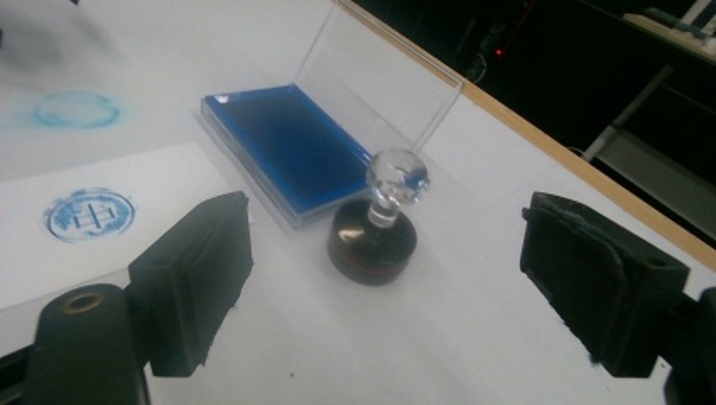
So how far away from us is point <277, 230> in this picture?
23.1 centimeters.
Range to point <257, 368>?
17.0 centimeters.
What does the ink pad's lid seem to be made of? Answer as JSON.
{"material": "clear plastic"}
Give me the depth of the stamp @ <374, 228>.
21.5 centimeters.
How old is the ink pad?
Can't tell from the photo.
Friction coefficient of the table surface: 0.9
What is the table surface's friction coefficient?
The table surface's friction coefficient is 0.9.
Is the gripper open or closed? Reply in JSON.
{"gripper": "open"}
